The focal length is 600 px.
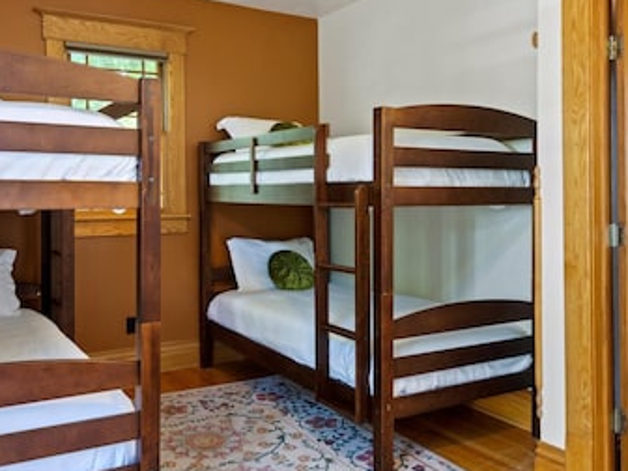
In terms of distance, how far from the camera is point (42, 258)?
3.56m

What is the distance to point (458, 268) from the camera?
3545mm

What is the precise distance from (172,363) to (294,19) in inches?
105

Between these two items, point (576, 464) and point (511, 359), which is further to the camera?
point (511, 359)

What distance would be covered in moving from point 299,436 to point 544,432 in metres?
1.11

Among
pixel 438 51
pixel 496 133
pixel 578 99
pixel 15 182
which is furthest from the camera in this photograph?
pixel 438 51

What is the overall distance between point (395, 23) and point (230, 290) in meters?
2.09

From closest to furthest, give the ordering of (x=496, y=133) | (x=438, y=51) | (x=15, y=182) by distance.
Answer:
1. (x=15, y=182)
2. (x=496, y=133)
3. (x=438, y=51)

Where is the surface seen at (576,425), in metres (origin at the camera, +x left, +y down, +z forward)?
(-0.99, 0.71, 2.39)

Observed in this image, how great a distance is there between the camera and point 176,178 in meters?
4.03

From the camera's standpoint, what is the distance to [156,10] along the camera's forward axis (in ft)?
12.7

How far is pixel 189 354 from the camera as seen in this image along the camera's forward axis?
414 centimetres

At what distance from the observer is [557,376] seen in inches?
97.7

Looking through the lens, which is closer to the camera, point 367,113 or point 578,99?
point 578,99

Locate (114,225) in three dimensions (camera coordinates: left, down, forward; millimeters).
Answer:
(1281, -70, 3786)

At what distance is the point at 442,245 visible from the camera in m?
3.66

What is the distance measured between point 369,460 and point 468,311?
0.79m

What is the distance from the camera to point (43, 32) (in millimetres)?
3476

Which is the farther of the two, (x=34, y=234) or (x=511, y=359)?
(x=34, y=234)

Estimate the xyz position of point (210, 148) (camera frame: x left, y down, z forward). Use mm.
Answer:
(705, -591, 3993)

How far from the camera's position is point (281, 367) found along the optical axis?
127 inches

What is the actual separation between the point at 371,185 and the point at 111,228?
1993mm

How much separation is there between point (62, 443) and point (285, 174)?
181 centimetres
